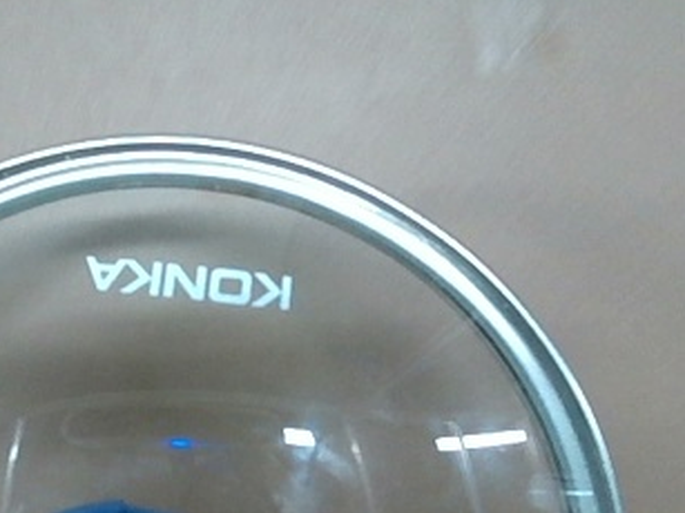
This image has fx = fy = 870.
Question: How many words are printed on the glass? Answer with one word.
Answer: One

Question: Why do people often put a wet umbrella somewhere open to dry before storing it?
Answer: Letting it dry fully helps prevent mould, bad smells and rust.

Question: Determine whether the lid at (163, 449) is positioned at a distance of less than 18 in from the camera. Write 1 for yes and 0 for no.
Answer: 1

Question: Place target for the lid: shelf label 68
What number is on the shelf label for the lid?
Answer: Shelf label 68

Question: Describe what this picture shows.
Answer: A round, clear glass lid with a shiny metal rim and white lettering lies on a plain brownish-grey surface, with light reflections on the glass and something blue at the bottom edge.

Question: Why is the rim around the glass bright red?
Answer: The rim isn't red; it is a shiny silver colour.

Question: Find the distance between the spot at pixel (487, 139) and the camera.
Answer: From the lens, the spot at pixel (487, 139) is about 9.4 in away.

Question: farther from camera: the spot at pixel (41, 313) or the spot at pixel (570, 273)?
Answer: Of the spot at pixel (41, 313) and the spot at pixel (570, 273), the more remote from the camera is the spot at pixel (570, 273).

